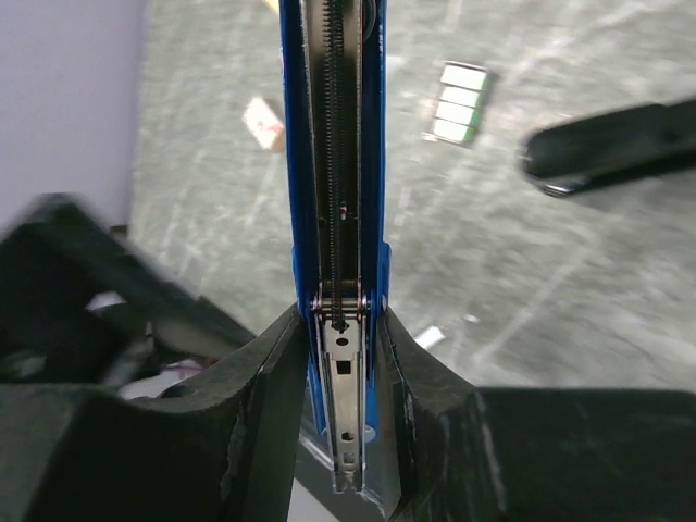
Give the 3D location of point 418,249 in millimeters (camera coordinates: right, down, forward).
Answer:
(50, -7, 348)

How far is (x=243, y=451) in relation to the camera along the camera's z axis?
0.065 metres

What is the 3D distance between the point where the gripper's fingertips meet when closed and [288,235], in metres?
0.309

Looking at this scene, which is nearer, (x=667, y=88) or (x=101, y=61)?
(x=667, y=88)

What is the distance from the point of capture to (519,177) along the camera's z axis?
0.292 m

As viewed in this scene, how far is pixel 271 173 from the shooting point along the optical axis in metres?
0.458

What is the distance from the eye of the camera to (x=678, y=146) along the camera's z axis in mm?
196

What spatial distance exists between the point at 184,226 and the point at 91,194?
21.6cm

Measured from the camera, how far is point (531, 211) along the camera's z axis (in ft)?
0.948

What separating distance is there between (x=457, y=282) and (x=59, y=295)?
0.252m

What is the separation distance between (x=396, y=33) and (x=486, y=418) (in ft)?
1.215

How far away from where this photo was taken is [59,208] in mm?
185

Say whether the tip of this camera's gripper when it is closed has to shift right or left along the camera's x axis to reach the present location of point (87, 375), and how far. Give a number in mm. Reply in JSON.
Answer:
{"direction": "left", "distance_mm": 131}

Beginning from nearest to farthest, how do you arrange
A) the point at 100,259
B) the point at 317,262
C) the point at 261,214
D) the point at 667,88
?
the point at 317,262
the point at 100,259
the point at 667,88
the point at 261,214

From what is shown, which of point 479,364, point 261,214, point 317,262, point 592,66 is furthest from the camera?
point 261,214

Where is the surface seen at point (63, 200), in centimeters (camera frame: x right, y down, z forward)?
(-13.0, -2.6, 18.9)

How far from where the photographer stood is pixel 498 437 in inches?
1.23

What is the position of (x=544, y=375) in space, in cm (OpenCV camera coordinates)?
(12.9, 8.0, 29.2)

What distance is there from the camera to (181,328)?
7.88 inches

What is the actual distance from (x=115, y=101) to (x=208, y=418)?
74.4 centimetres

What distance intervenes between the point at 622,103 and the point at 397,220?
0.572ft

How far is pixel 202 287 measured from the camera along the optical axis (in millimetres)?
567

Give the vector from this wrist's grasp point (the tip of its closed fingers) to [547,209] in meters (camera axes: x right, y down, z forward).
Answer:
(0.132, -0.051, 0.133)

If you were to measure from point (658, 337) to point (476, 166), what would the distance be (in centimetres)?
15.7

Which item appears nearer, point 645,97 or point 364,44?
point 364,44

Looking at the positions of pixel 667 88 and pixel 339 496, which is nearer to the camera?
pixel 667 88

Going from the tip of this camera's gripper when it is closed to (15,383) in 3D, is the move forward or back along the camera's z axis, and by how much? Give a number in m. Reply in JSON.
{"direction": "forward", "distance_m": 0.039}
